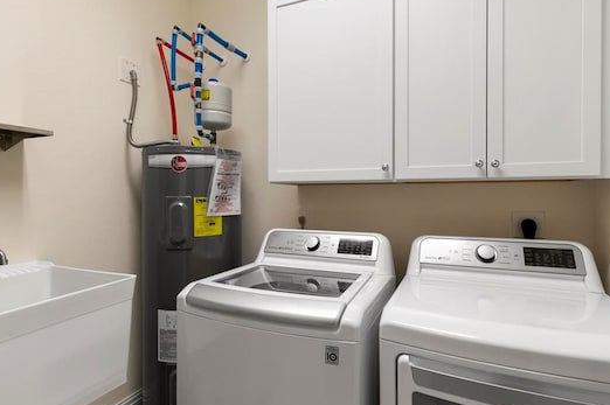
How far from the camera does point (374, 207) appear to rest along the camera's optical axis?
1.83m

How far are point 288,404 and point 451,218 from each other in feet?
3.66

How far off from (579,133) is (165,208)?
1703mm

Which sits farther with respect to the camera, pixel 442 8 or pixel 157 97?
pixel 157 97

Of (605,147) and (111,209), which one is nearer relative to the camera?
(605,147)

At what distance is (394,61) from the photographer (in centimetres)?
141

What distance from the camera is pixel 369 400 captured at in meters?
1.03

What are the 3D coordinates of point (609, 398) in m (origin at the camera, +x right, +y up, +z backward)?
(0.64, -0.41, -0.73)

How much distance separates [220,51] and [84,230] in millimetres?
1310

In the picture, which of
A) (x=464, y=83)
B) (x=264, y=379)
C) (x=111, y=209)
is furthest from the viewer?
(x=111, y=209)

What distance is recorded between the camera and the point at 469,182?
1.63m

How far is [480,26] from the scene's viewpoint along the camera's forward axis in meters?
1.27

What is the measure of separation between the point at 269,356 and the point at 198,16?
2.19 meters

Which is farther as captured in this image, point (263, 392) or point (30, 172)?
point (30, 172)

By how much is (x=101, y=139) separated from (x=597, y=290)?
219 centimetres

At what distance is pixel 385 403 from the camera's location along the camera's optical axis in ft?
3.11

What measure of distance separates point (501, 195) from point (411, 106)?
2.03 ft

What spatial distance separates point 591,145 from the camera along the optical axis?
3.79ft

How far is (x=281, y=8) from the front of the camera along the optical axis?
1628 mm

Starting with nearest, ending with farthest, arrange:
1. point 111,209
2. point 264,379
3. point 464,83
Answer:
point 264,379 < point 464,83 < point 111,209

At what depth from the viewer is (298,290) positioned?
55.4 inches

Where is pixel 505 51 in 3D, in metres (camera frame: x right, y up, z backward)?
(0.74, 0.55, -1.24)

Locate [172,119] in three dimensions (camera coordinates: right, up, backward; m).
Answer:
(-0.81, 0.51, -2.09)
